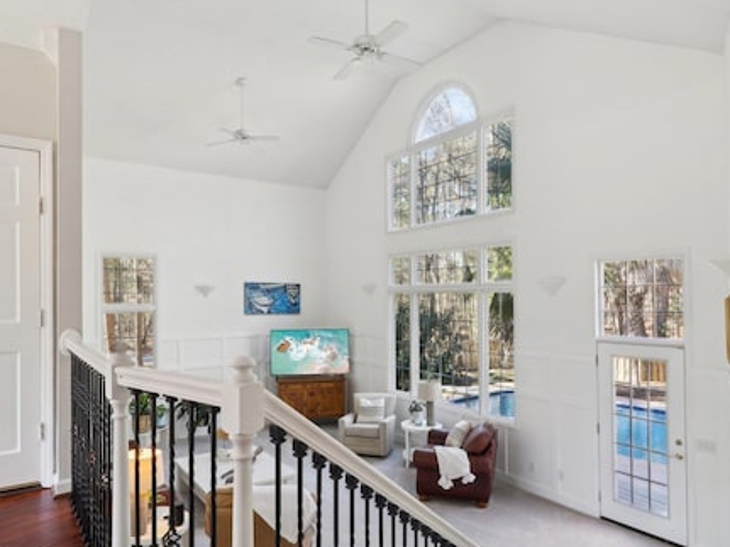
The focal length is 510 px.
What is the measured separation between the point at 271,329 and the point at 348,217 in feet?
7.75

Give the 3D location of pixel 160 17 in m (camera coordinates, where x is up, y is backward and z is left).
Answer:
(2.90, -5.89, 2.34)

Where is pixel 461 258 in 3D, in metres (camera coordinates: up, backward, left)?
(0.19, -6.84, -1.30)

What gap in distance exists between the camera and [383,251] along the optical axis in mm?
8136

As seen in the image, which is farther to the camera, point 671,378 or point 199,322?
point 199,322

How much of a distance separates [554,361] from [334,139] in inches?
202

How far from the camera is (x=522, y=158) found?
234 inches

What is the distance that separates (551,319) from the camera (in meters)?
5.56

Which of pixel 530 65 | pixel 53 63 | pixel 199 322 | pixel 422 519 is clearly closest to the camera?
pixel 422 519

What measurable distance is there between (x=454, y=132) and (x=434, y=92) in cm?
82

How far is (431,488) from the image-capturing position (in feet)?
18.1

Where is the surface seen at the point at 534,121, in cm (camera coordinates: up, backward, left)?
(172, -585, -192)

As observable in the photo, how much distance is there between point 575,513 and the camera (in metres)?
5.12

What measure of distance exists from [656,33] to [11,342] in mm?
5024

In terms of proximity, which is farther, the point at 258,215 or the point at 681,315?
the point at 258,215

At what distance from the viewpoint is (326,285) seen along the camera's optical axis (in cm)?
943

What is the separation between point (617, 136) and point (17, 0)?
4879mm

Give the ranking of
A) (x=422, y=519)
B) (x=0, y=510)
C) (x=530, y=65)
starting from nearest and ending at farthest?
(x=422, y=519)
(x=0, y=510)
(x=530, y=65)

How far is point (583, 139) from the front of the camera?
532 centimetres

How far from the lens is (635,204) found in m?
4.85

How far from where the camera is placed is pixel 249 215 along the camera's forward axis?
341 inches

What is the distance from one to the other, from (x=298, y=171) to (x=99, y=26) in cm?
377
